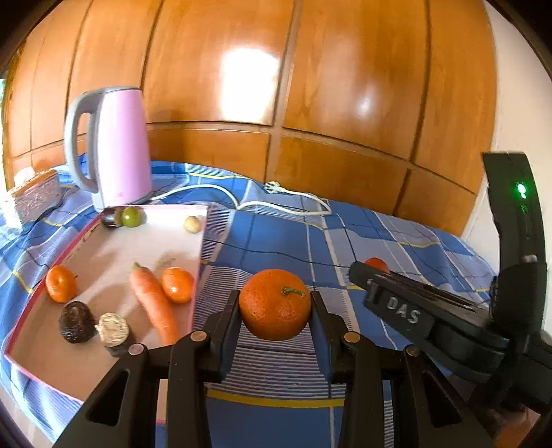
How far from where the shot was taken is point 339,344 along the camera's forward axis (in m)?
0.072

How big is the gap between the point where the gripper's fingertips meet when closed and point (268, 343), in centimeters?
7.1

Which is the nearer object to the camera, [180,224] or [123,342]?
[123,342]

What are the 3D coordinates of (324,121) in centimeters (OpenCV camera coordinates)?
(12.2, -28.6, 44.5)

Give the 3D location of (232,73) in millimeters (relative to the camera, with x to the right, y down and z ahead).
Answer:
(-101, -397, 384)

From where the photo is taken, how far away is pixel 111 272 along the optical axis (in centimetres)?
19.7

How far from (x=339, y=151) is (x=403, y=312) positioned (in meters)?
0.494

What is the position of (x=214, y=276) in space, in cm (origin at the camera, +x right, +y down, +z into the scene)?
(-6.9, 4.3, 23.7)

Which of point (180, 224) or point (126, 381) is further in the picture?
point (180, 224)

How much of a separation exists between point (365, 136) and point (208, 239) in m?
0.447

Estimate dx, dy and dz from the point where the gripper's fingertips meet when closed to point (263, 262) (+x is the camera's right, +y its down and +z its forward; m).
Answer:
(-0.014, -0.005, 0.149)

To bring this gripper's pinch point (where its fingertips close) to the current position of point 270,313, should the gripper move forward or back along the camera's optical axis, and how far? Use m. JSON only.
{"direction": "back", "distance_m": 0.039}

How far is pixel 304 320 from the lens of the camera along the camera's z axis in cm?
9.6

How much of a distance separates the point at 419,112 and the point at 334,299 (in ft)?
1.838

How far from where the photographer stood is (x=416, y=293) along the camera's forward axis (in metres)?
0.075

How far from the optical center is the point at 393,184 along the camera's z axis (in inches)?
20.42

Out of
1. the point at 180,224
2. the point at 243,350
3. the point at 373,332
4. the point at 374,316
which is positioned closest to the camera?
the point at 243,350

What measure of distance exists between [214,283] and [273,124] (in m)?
0.408

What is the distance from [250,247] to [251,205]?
0.123 meters

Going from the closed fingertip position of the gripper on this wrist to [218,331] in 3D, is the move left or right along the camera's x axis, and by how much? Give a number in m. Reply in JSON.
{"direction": "left", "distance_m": 0.022}

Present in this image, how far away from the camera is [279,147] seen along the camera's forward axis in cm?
48.5

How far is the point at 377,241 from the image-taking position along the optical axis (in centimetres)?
38.8

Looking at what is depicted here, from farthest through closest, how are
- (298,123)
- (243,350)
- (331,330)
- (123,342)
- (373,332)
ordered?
(298,123)
(373,332)
(243,350)
(123,342)
(331,330)

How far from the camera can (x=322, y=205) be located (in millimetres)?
467

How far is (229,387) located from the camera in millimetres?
129

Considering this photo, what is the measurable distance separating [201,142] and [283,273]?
0.489 meters
